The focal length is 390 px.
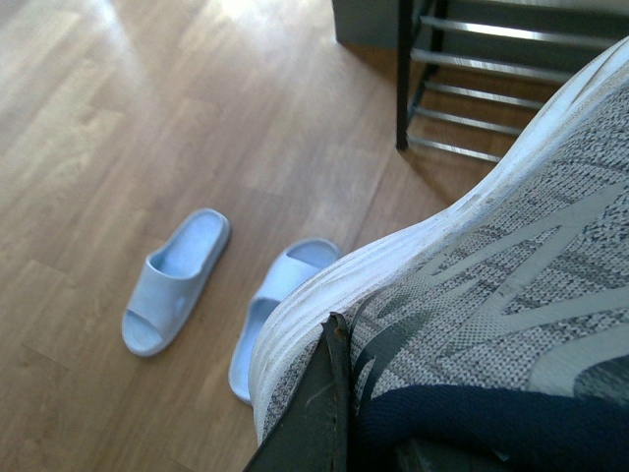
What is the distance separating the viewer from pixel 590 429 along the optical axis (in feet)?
0.180

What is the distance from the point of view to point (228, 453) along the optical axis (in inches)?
20.15

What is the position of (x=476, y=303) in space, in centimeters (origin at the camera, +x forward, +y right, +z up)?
(7.2, 3.0, -1.1)

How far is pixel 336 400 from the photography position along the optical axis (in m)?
0.065

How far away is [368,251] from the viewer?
15.3 cm

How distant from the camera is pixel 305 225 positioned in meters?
0.639

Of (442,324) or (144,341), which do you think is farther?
(144,341)

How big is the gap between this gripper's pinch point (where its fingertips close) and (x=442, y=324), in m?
0.034

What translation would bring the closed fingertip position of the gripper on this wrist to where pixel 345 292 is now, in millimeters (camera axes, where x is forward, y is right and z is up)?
(30, 2, 4)

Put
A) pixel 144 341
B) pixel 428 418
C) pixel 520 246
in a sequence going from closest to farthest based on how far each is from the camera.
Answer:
pixel 428 418 → pixel 520 246 → pixel 144 341

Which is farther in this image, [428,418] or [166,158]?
[166,158]

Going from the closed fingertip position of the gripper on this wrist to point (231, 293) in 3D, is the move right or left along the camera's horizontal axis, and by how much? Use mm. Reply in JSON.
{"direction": "left", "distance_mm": 137}

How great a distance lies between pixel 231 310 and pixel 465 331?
55.6 centimetres

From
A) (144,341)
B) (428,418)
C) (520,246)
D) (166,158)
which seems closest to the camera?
(428,418)

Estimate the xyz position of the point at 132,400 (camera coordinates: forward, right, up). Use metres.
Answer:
(0.566, -0.265, -0.232)

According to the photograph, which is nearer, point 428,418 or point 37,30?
point 428,418

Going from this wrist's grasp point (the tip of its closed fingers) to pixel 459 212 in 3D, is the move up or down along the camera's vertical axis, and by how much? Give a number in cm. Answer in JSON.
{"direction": "up", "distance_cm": 3.1}

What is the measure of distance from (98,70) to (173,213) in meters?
0.503

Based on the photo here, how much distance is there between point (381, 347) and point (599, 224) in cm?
4.7

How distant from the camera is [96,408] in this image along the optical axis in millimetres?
571

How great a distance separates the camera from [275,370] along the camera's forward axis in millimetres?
113

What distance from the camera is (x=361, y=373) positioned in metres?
0.073

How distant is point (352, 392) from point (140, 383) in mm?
596

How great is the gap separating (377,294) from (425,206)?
1.813 feet

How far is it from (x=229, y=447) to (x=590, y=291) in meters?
0.546

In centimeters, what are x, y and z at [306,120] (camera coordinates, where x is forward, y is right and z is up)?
(74.2, -1.5, 22.9)

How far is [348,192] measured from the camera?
65.6 centimetres
